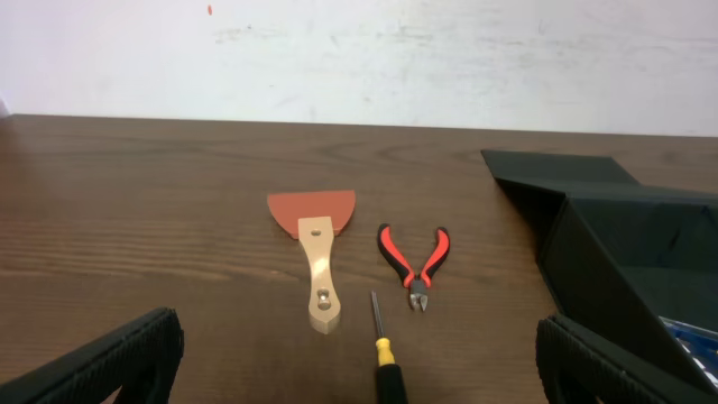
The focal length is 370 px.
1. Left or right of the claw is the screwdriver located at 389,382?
Right
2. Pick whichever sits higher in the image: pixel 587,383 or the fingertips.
The fingertips
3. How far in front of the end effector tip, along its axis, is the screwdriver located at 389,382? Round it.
9 centimeters
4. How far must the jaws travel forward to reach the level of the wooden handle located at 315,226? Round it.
25 centimeters
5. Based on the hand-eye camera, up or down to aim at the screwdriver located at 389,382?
Down
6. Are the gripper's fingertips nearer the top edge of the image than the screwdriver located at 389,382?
Yes
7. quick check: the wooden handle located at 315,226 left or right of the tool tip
Left
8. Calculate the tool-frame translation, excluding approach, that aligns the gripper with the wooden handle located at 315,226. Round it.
Left: 5 centimeters, down: 11 centimeters
